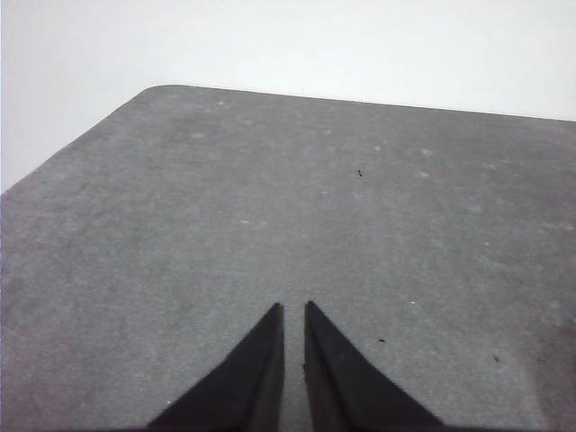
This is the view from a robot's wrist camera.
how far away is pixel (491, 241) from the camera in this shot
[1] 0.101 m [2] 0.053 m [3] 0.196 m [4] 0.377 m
4
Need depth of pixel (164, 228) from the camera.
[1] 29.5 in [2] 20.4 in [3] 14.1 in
3
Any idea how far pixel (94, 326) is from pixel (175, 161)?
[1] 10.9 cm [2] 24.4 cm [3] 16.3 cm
2
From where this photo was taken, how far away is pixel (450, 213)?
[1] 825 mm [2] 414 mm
2
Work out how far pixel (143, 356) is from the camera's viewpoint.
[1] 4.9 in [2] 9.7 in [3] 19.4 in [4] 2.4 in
2
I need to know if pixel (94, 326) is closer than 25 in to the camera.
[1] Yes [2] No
1
